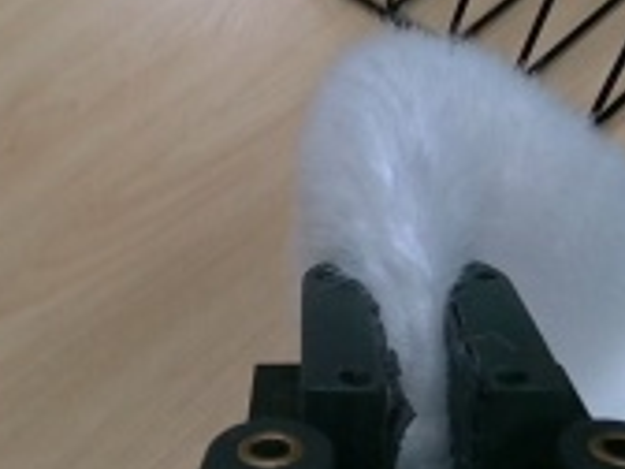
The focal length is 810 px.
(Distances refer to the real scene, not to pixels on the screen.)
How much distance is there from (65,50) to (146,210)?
0.306 ft

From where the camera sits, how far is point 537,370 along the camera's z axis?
0.265 ft

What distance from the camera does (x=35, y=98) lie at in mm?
319

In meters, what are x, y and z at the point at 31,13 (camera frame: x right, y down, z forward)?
(-0.119, -0.094, 0.348)

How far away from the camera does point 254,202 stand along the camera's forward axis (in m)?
0.281

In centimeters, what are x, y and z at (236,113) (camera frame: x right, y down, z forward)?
(-2.8, -4.5, 30.5)

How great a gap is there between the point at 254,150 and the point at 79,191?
6.4cm

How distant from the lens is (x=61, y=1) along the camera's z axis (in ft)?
1.148

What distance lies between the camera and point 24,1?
0.352 meters

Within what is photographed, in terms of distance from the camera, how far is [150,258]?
0.273 metres

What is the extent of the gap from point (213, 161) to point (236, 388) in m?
0.089

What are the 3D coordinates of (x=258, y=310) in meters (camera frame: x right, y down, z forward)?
(-0.017, 0.025, 0.257)

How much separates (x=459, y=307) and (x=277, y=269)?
0.173 metres

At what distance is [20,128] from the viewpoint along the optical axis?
1.022ft

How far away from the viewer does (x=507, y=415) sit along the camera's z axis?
0.078 m

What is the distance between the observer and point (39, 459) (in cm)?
23.7

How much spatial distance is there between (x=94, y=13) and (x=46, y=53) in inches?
1.11
